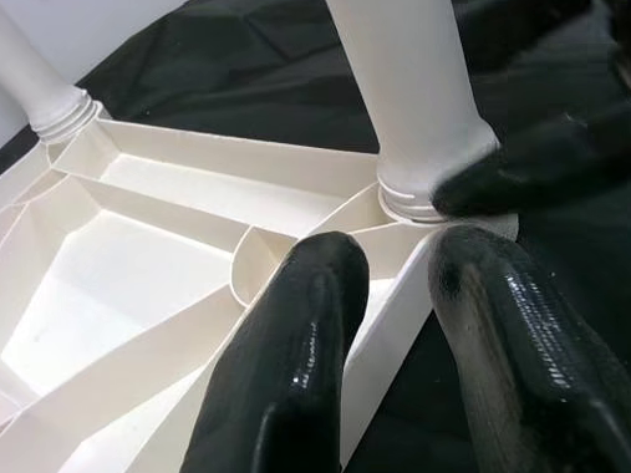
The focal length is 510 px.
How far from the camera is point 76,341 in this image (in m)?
0.25

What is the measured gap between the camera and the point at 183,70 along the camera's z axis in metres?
0.43

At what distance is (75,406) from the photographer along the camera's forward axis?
0.21 metres

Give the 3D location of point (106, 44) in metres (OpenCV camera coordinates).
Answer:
(-0.207, -0.192, 0.512)

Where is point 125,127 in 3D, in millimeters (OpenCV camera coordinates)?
(-125, -72, 341)

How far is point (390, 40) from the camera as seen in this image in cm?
13.9

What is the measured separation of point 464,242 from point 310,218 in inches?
6.30

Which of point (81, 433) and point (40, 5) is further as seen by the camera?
point (40, 5)

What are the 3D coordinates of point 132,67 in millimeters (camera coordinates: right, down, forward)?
(-165, -153, 466)

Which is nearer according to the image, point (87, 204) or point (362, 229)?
point (362, 229)

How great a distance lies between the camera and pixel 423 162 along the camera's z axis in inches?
6.51

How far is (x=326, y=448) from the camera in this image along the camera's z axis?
0.06 m

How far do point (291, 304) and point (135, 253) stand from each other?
9.26 inches

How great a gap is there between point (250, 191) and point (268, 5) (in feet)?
0.80

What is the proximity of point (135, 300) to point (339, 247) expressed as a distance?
0.635ft

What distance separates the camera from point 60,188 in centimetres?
31.5

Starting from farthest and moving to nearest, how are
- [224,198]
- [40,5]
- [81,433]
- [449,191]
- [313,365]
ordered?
[40,5] > [224,198] > [81,433] > [449,191] > [313,365]

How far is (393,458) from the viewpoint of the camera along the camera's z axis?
0.16 meters

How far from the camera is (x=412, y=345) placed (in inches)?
7.03

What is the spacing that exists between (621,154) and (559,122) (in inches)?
0.75

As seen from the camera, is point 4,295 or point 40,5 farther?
point 40,5

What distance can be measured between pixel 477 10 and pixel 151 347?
0.610 feet

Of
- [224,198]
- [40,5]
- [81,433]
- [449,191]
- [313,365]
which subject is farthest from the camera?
[40,5]
